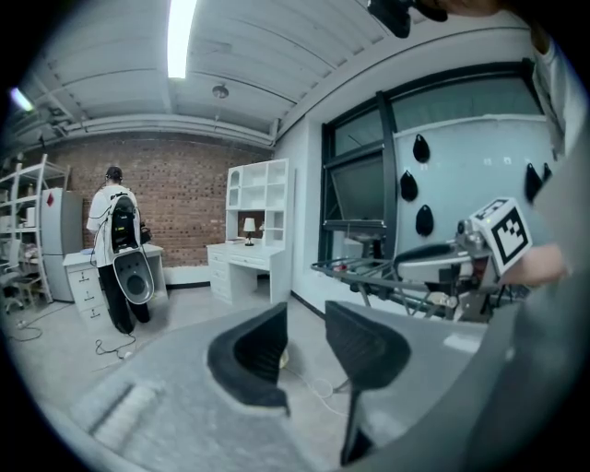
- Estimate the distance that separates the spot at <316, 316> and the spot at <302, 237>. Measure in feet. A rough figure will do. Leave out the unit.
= 3
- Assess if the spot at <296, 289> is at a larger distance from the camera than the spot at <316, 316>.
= Yes.
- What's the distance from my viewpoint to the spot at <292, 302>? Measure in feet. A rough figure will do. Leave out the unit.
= 6
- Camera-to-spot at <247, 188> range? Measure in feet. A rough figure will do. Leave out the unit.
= 6
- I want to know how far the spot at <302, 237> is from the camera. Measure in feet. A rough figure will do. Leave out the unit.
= 6
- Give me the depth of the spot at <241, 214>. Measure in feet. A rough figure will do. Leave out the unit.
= 7
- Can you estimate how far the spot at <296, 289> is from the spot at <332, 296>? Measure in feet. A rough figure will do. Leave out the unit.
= 2
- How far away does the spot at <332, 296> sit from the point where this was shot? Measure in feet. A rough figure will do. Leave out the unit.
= 4
